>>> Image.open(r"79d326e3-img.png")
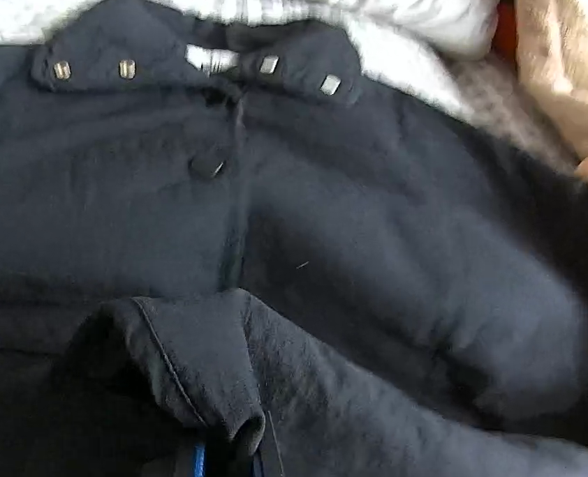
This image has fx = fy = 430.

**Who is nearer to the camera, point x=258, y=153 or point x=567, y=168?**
Point x=258, y=153

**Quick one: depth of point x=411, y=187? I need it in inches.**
Approx. 10.2 in

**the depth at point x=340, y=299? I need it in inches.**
Approx. 8.5 in

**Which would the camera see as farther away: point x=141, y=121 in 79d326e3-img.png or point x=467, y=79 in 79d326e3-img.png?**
Point x=467, y=79 in 79d326e3-img.png

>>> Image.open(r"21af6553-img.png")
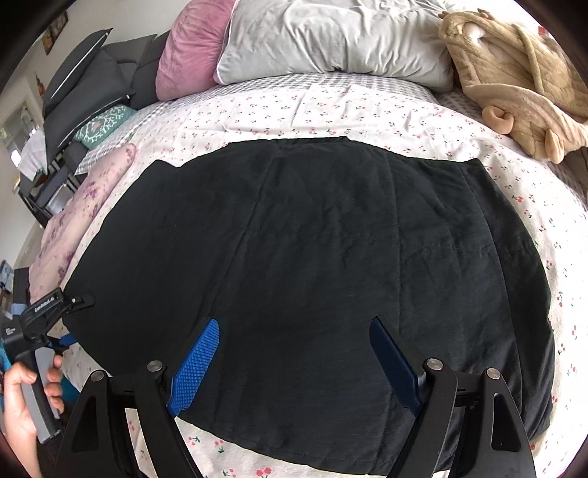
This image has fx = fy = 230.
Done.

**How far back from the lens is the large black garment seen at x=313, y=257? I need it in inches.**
Approx. 7.6 in

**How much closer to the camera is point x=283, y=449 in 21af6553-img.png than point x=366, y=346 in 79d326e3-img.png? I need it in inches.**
4.0 in

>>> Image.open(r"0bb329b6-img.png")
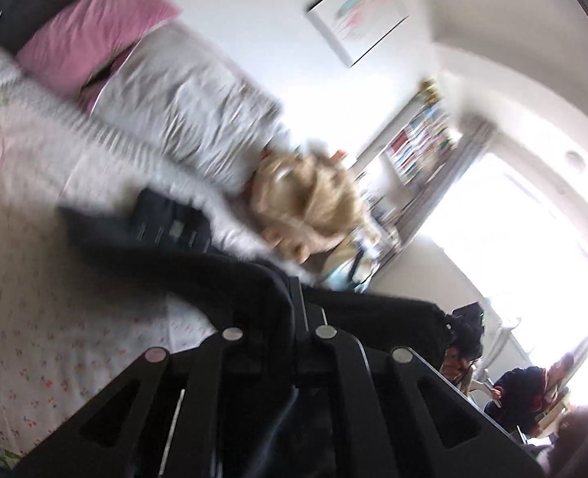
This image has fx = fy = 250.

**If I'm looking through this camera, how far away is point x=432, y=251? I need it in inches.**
Approx. 96.5 in

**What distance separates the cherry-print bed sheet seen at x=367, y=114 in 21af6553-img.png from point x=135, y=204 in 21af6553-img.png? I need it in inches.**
Approx. 17.6 in

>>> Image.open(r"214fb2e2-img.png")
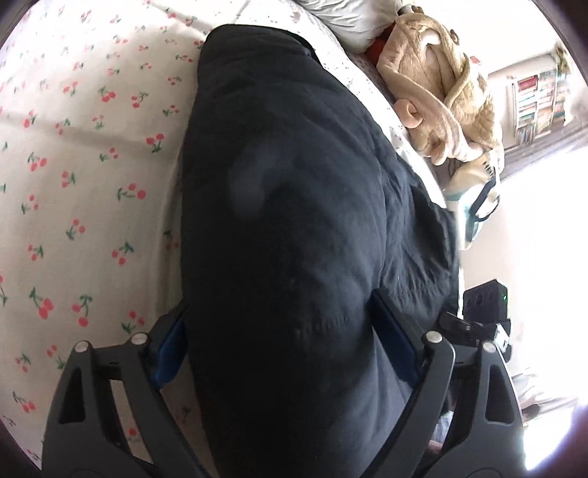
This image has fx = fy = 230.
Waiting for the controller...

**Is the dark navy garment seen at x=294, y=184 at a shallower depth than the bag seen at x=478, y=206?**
Yep

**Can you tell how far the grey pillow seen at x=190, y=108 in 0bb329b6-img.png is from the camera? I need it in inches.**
Approx. 31.0 in

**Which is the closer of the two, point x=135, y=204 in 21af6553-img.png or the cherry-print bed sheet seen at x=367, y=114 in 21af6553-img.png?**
Point x=135, y=204 in 21af6553-img.png

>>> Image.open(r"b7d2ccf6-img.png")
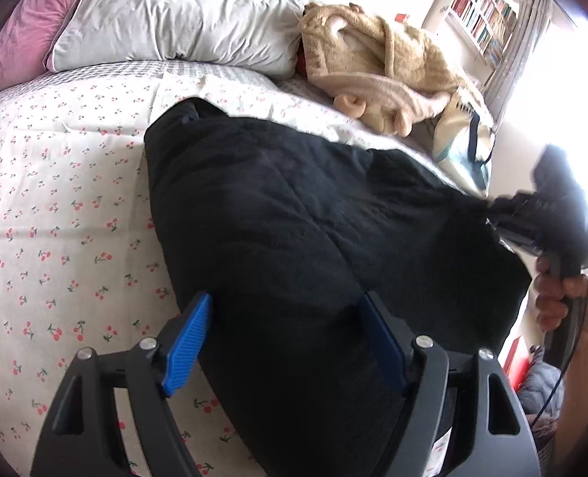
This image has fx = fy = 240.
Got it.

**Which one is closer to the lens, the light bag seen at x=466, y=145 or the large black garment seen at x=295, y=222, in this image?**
The large black garment

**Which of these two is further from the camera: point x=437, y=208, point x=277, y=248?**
Point x=437, y=208

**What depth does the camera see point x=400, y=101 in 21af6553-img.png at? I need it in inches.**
Approx. 13.8 in

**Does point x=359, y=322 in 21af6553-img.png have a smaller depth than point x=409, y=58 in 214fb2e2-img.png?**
Yep

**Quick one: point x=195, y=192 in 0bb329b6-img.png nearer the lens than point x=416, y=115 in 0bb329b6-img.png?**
Yep

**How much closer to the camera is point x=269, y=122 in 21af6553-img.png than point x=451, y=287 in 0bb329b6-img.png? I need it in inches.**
71.6 in

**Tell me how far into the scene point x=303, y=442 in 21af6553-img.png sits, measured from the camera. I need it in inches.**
Approx. 4.6 in

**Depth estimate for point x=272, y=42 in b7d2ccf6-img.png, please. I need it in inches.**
Approx. 21.9 in

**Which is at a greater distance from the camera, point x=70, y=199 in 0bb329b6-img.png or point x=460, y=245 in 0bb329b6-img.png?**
Point x=460, y=245 in 0bb329b6-img.png

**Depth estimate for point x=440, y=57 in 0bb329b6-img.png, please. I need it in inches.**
Approx. 59.3 in

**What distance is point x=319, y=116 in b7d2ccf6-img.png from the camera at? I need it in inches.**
Approx. 21.4 in

